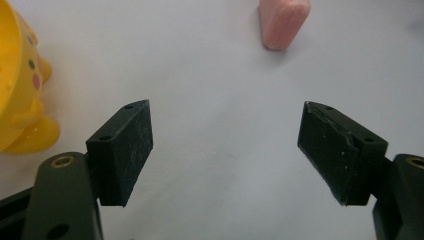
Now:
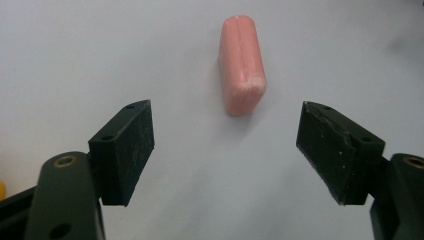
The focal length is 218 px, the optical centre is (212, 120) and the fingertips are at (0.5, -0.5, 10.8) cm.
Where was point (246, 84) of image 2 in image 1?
[293, 2]
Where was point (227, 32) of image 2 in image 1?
out of view
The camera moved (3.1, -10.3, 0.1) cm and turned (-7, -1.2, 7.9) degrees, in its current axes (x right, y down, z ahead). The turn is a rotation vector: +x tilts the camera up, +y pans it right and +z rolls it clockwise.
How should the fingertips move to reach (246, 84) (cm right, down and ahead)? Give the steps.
In image 1: (293, 2)
Lens distortion: small
Corrected for the turn = (293, 2) rotated by (7, 1.2, -7.9) degrees = (285, -48)
Disparity in y = -48 - 84 = -132 px
Pixels from centre = -48 - 120 = -168 px
Depth = (focal length × move down - pixels from centre × move ahead) / disparity = (218 × (-10.3) - (-168) × 0.1) / (-132) = (-2245.4 - (-16.8)) / (-132) = -2228.6 / (-132) = 16.9 cm
Right of the camera = (x - centre x) × depth / focal length = (246 - 212) × 16.9 / 218 = 2.6 cm
Down from the camera = (y - centre y) × depth / focal length = (84 - 120) × 16.9 / 218 = -2.8 cm
Offset = (right, down, depth) - fingertips = (2.6, -2.8, 16.9) - (0.5, -0.5, 10.8) = (2.1, -2.3, 6.1) cm
Would closing now pinch that exact spot? no
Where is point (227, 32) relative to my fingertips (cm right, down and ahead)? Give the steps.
In image 1: out of view, so can't triangulate
Depth ≈ 18.9 cm
Right of the camera = (x - centre x) × depth / focal length = (227 - 212) × 18.9 / 218 = 1.3 cm
Down from the camera = (y - centre y) × depth / focal length = (32 - 120) × 18.9 / 218 = -7.6 cm
Offset = (right, down, depth) - fingertips = (1.3, -7.6, 18.9) - (0.5, -0.5, 10.8) = (0.8, -7.1, 8.1) cm
Would closing now pinch that exact spot? no
